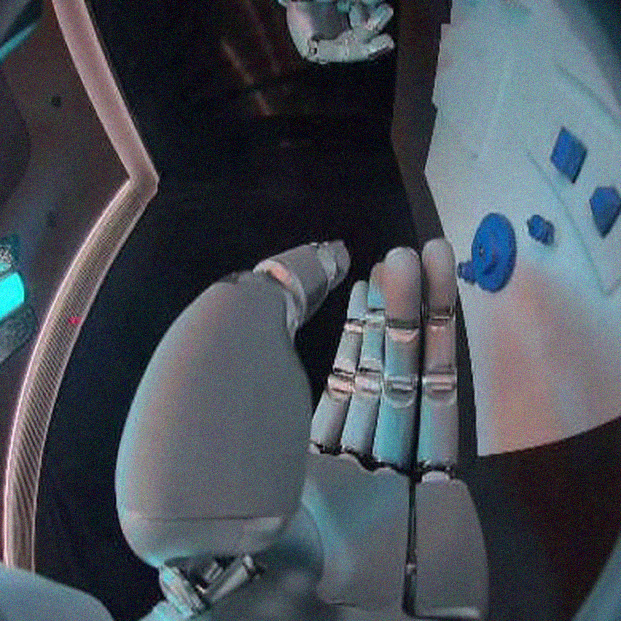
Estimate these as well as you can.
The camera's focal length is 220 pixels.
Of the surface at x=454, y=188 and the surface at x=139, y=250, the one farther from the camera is the surface at x=139, y=250.
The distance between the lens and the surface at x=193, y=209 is 41 inches.
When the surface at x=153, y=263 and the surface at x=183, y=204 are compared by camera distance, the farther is the surface at x=183, y=204.
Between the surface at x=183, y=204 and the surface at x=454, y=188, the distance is 51 inches.
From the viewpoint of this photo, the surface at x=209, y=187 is 44 inches away.
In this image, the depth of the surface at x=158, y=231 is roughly 40 inches.
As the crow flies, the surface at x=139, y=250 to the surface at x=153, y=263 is 8 inches.
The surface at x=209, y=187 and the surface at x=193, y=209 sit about 6 inches from each other.
